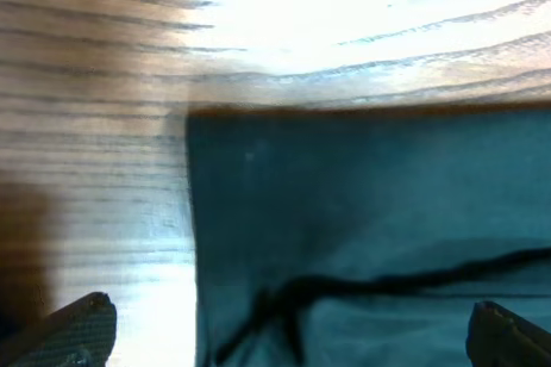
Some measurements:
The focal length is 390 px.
Input: distance left right from fingers to the black cloth located at (381, 218)?
Output: right by 3.6 centimeters
Input: How much more must the gripper move forward for its fingers to be level with the black cloth located at (381, 218)?
Output: approx. 6.3 centimeters
